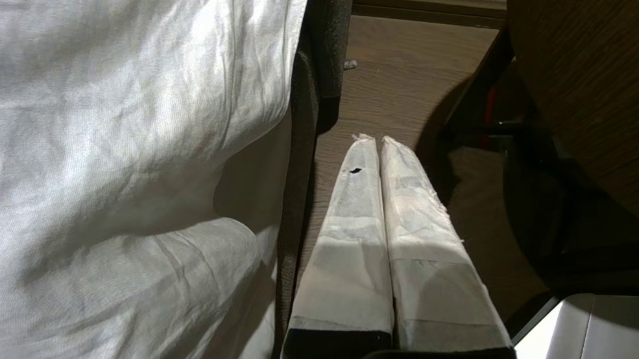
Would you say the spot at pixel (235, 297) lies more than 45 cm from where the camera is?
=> no
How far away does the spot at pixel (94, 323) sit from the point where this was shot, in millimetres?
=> around 135 mm
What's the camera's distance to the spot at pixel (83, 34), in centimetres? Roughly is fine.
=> around 13 cm
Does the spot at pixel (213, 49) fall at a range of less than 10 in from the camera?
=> yes
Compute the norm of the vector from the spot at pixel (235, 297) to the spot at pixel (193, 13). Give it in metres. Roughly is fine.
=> around 0.14 m
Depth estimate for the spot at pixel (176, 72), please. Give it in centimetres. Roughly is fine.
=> around 16 cm
